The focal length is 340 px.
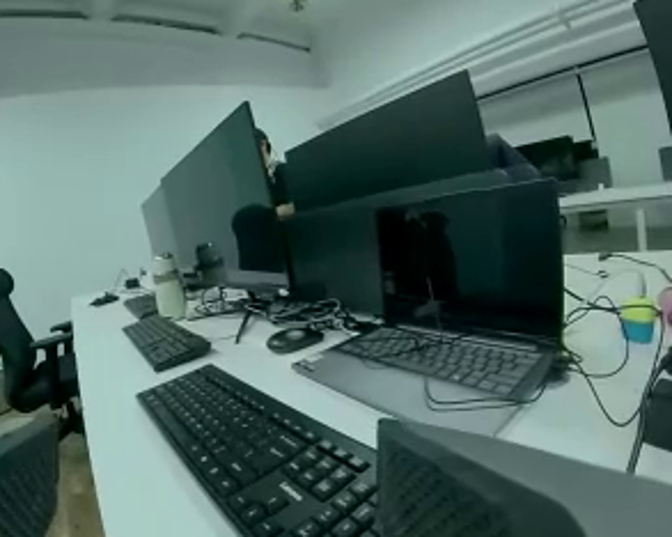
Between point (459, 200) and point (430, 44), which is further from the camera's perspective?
point (430, 44)

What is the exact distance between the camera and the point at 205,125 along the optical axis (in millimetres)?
3159

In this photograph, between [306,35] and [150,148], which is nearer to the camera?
[150,148]

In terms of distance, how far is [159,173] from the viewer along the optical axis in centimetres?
277.7

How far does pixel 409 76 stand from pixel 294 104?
55.79 inches

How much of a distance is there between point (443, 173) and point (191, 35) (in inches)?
148.46

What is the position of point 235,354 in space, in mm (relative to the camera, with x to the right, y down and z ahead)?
(-187, 170, 644)

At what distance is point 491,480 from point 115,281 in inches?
117.86

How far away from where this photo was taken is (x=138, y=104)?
2.667 meters

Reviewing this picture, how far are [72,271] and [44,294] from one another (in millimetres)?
294

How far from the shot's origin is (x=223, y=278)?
2.789ft

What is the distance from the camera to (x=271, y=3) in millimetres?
3448

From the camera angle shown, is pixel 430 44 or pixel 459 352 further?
pixel 430 44

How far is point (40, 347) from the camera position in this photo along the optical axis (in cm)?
109.3

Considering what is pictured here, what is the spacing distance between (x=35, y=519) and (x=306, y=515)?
0.782 feet

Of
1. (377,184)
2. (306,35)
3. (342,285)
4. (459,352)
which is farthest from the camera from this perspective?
(306,35)

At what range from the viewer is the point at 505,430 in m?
0.340

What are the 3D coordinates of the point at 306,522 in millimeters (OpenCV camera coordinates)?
(-10, 189, 234)

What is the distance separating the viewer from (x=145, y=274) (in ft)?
6.288

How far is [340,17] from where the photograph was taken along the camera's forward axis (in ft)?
12.424

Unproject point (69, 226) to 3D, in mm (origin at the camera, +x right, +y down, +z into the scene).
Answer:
(-2085, -339, 2183)

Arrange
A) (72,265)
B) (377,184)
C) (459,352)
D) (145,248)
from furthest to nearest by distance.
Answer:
(145,248), (72,265), (377,184), (459,352)

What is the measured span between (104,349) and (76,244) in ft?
6.952
